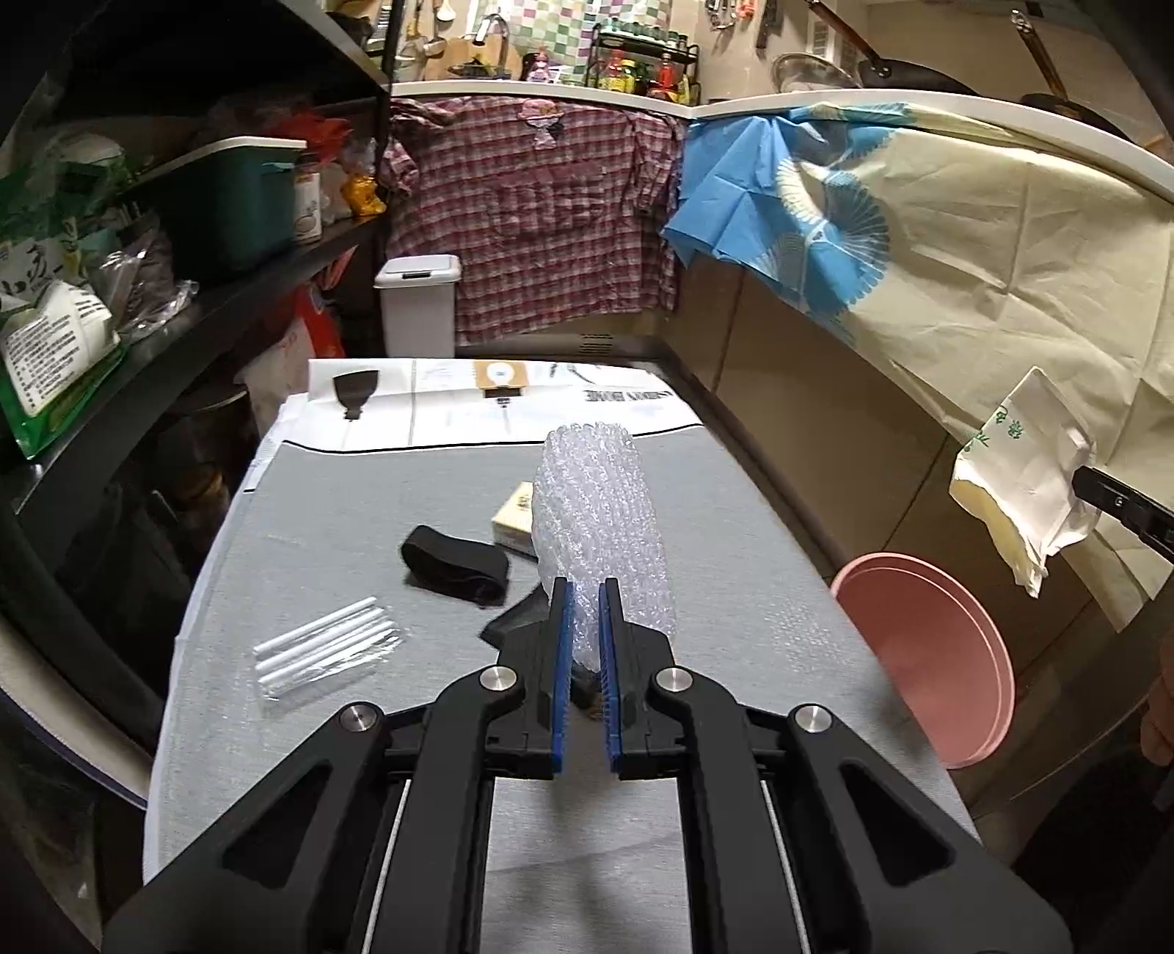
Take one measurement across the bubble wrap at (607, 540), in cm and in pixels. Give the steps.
Real size ~ 3.9 cm
Endpoints: (538, 559), (657, 528)
Size in the image = sqrt((657 - 538)**2 + (559 - 528)**2) = 123 px
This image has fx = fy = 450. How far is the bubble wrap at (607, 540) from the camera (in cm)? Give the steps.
Distance from the camera = focal length * real size / size in the image = 450 * 3.9 / 123 = 14.3 cm
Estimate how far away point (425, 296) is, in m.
0.89
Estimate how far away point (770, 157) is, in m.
0.65
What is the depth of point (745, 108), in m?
0.70
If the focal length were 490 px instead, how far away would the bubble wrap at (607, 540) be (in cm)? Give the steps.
Distance from the camera = focal length * real size / size in the image = 490 * 3.9 / 123 = 15.5 cm
